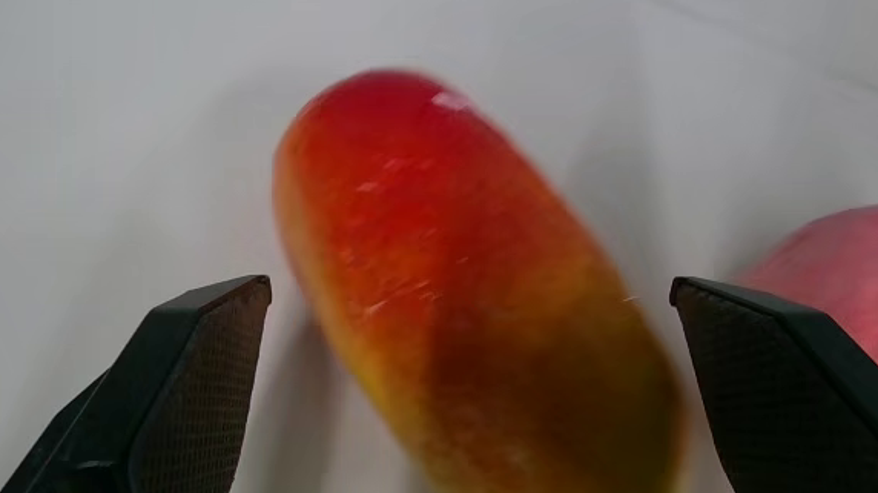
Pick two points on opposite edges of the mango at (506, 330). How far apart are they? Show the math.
Actual span ≈ 4.8 cm
Endpoints: (386, 420), (606, 256)
Span in the image = √((606 - 386)² + (420 - 256)²) = 274 px
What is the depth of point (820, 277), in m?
0.121
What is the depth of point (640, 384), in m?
0.093
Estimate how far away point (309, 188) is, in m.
0.111
